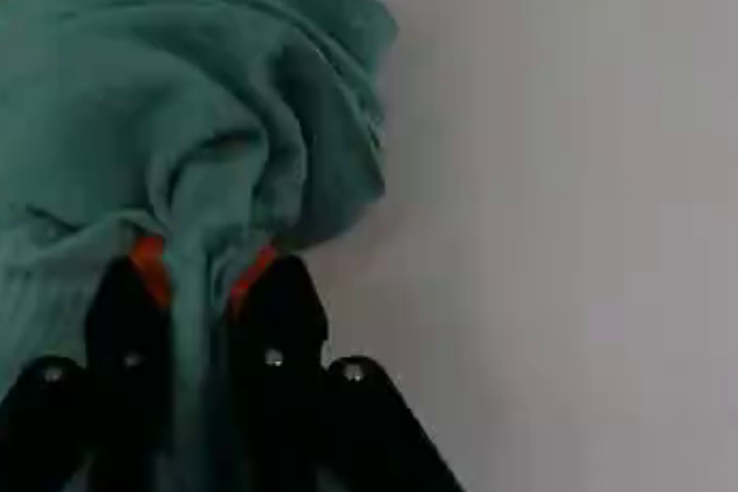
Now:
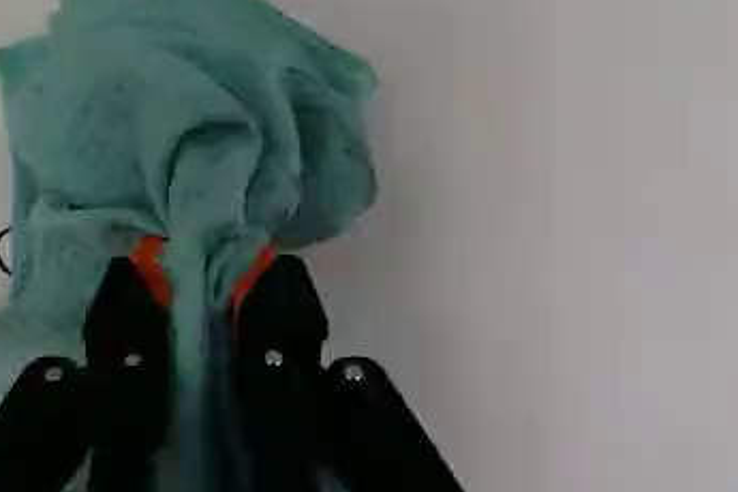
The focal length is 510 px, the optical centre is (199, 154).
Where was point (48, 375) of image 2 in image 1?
on the gripper
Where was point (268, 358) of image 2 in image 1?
on the gripper
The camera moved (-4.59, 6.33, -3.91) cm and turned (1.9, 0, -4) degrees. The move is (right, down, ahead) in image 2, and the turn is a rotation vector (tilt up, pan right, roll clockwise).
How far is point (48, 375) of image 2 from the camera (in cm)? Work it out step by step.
Match in image 1: it moves with the camera, so can't triangulate
Estimated depth ≈ 12.2 cm
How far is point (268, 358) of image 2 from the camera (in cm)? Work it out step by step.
Match in image 1: it moves with the camera, so can't triangulate
Estimated depth ≈ 11.2 cm
